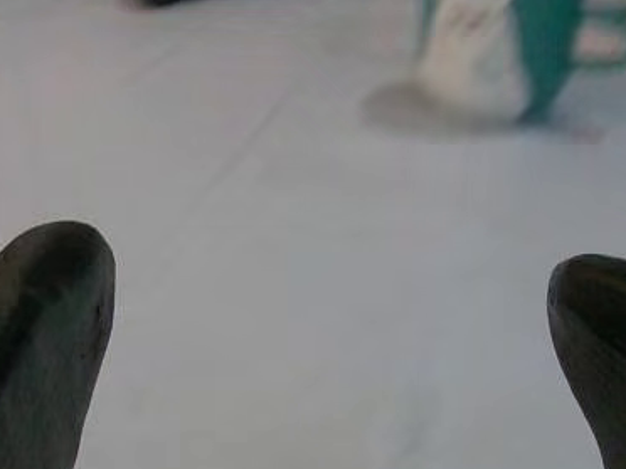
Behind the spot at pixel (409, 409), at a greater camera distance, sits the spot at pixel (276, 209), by 9.4 centimeters.
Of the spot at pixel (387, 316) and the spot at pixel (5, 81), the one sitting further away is the spot at pixel (5, 81).
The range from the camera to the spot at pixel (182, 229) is 27.4 centimeters.
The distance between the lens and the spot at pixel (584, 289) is 9.3 centimeters.
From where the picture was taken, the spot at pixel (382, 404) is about 19.4 centimeters away.
